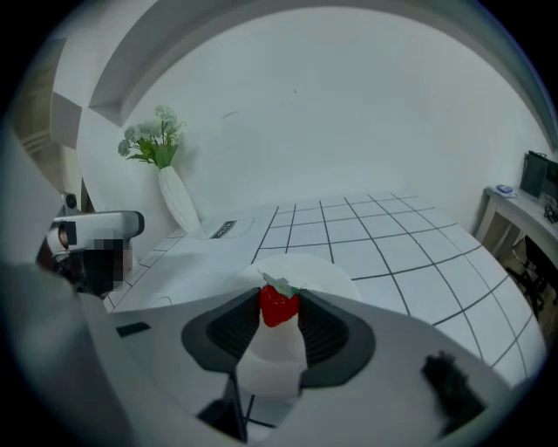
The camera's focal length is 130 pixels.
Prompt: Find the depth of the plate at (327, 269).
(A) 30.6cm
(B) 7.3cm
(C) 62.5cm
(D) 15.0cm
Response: D

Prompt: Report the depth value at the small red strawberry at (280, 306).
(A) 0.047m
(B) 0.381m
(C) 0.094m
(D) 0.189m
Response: C

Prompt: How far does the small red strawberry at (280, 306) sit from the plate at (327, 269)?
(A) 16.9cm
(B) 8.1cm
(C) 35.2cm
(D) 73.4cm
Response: B

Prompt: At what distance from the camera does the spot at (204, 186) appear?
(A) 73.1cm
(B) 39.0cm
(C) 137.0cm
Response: B

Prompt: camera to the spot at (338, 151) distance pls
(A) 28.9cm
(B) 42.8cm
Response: A

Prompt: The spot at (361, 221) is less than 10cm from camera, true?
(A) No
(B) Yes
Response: A

